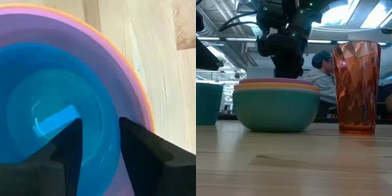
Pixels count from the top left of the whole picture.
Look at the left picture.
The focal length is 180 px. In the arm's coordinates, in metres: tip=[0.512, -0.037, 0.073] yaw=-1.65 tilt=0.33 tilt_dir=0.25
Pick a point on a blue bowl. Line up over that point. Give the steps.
Blue bowl: pixel (25, 109)
Spot straight below the gripper: (103, 118)
Error right in the image ≈ -0.068 m
Error up in the image ≈ 0.006 m
Image right, in the arm's axes = (cos(yaw), sin(yaw)) = (cos(-1.65), sin(-1.65)) = (-0.079, -0.997)
Image up, in the arm's axes = (-sin(yaw), cos(yaw)) = (0.997, -0.079)
Move = error right × image right + error up × image up = -0.068 × (-0.079, -0.997) + 0.006 × (0.997, -0.079) = (0.011, 0.067) m
New position = tip + move = (0.512, -0.037) + (0.011, 0.067) = (0.523, 0.030) m
Distance to move = √(0.011² + 0.067²) = 0.068 m
Lined up already (within 0.02 m)? 0.068 ≥ 0.02, so no
